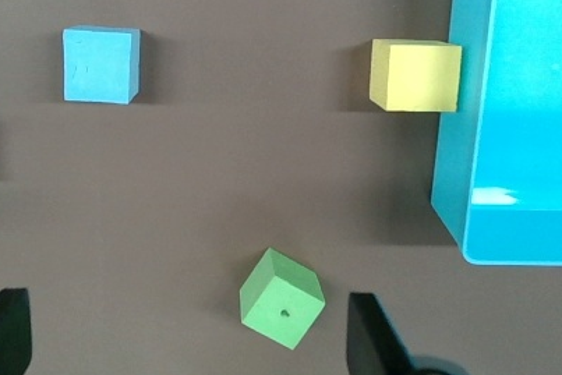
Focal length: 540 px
Input: For an observer opposite the camera and looking at it, does the blue block at pixel column 101, row 53 appear to the left of the resting block at pixel column 283, row 300?
Output: No.
Input: Which edge of the image, right or left, should be trimmed inward to remove the resting block at pixel column 283, row 300 while keeping the blue block at pixel column 101, row 53?
Output: Right.
